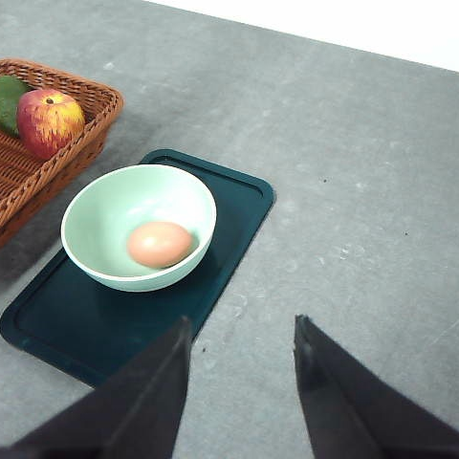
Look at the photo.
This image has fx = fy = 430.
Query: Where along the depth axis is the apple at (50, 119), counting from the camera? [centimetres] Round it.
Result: 45 cm
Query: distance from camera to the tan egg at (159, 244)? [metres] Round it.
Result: 0.39 m
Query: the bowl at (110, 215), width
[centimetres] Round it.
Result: 13 cm
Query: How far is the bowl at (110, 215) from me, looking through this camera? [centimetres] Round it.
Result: 42 cm
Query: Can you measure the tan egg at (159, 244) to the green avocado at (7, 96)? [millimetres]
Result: 275 mm
